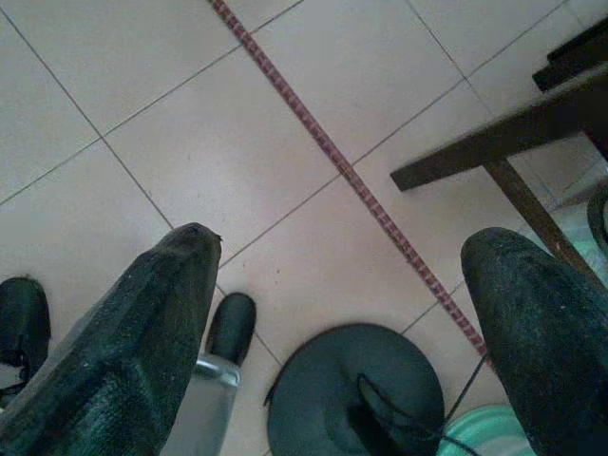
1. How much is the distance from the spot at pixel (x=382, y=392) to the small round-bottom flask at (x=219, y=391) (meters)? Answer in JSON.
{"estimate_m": null}
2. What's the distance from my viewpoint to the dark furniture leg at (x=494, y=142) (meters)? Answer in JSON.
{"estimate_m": 0.402}
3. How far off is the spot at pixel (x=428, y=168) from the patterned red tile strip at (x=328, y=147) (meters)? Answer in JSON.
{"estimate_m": 0.212}
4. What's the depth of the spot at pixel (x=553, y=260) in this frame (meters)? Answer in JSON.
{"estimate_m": 0.077}
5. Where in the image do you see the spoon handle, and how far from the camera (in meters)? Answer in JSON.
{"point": null, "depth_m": null}
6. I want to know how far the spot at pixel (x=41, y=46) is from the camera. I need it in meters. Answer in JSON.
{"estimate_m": 0.650}
